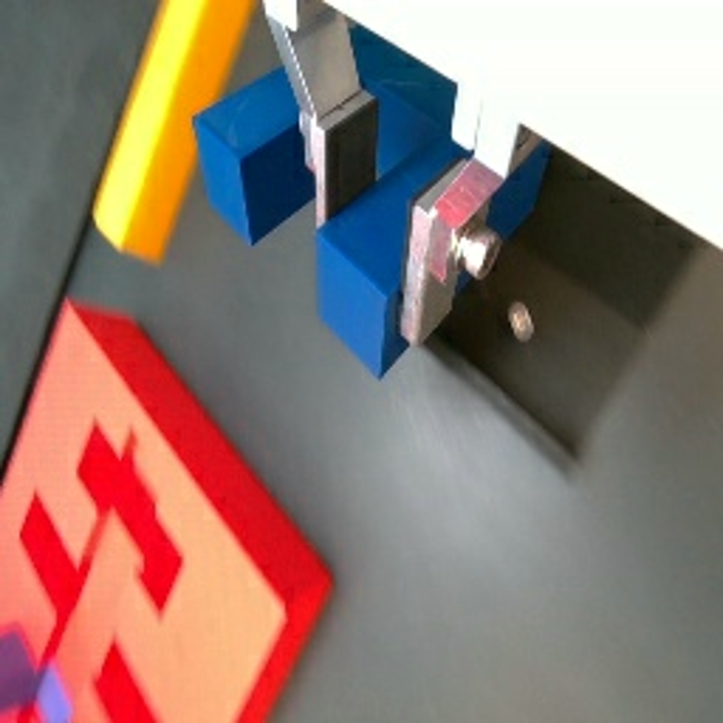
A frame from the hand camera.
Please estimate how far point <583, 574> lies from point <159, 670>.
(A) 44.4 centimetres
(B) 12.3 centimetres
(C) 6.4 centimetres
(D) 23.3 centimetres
D
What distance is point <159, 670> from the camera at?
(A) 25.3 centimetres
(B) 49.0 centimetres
A
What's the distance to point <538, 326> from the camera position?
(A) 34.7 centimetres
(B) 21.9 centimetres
B
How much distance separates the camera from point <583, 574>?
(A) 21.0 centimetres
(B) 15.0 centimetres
A
